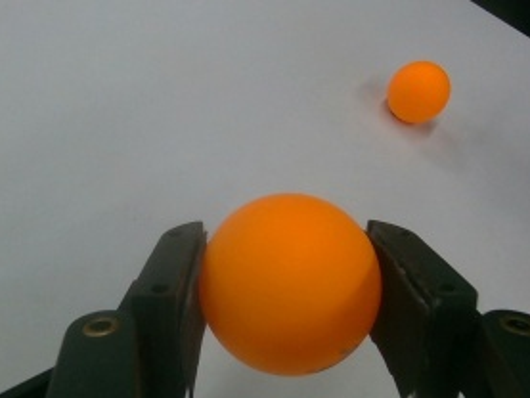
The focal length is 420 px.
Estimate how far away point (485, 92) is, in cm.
33.6
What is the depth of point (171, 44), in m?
0.271
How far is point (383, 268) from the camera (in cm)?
8.1
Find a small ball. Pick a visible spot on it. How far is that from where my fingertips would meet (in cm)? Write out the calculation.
Where the fingertips would meet: pixel (280, 257), depth ≈ 11.4 cm
Small ball: pixel (418, 92), depth ≈ 26.4 cm
Ahead = object depth − fingertip depth = 26.4 − 11.4 = 15.0 cm
Right of the fingertips ≈ 10.1 cm
Down from the fingertips ≈ -9.5 cm
Straight-line distance = √(ahead² + right² + down²) = √(15.0² + 10.1² + (-9.5)²) = 20.4 cm
